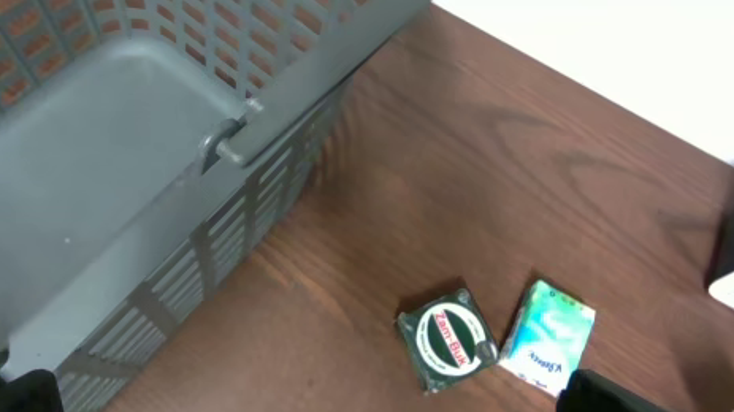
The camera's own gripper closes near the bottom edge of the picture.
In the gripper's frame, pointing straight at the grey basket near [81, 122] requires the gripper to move down.
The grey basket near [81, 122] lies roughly 0.433 metres from the fingertips.
